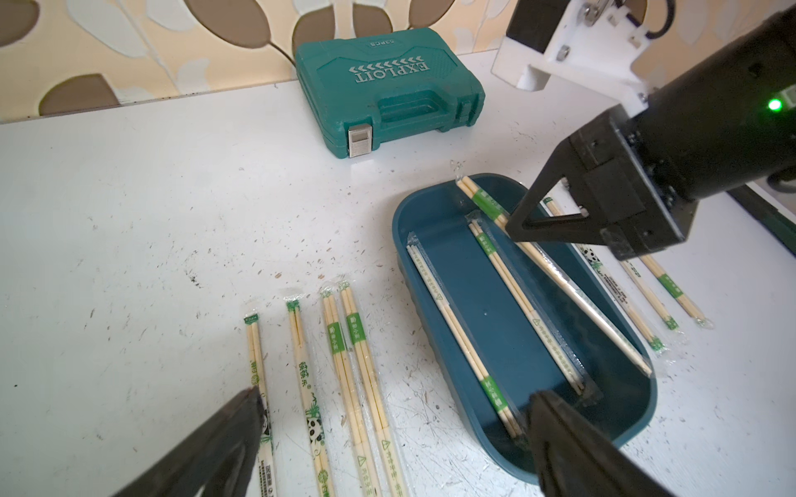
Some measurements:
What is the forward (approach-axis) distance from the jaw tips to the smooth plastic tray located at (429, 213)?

The smooth plastic tray located at (429, 213) is 235 mm ahead.

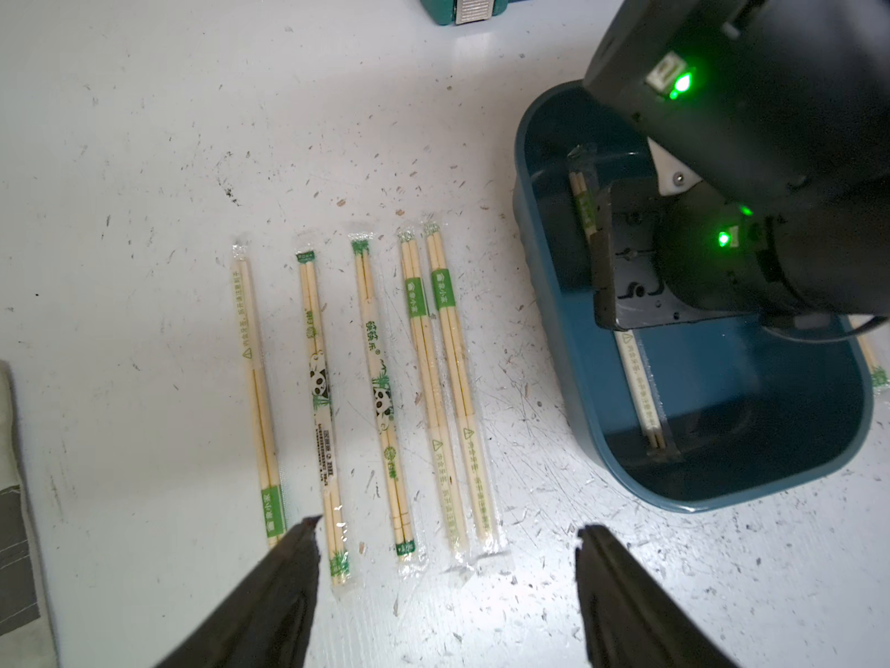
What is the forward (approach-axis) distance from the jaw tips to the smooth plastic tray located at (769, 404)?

The smooth plastic tray located at (769, 404) is 143 mm ahead.

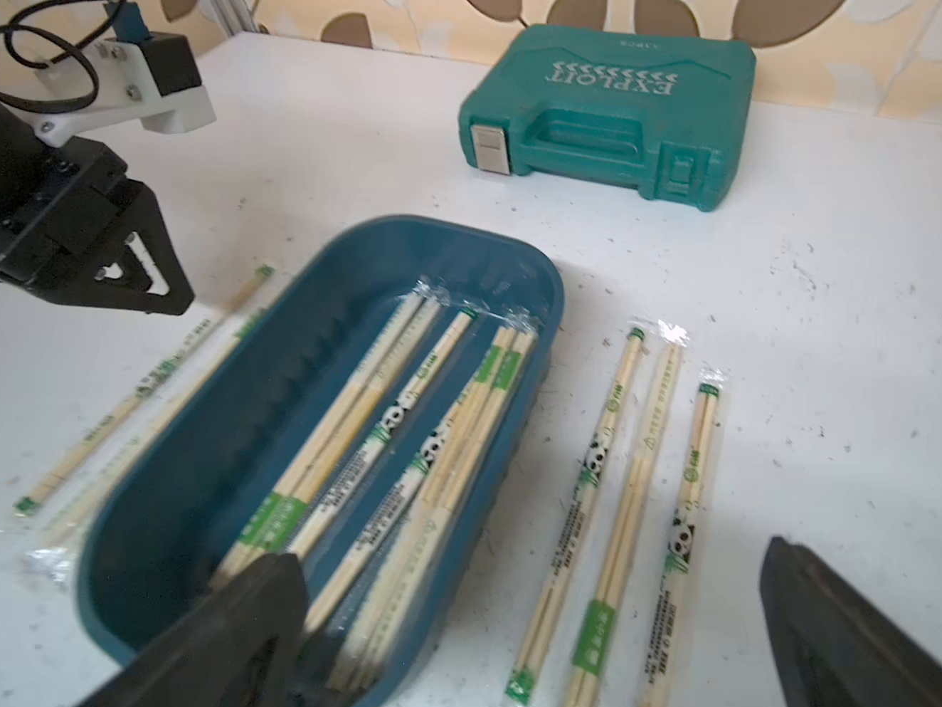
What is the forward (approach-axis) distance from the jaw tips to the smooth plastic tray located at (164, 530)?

The smooth plastic tray located at (164, 530) is 108 mm ahead.

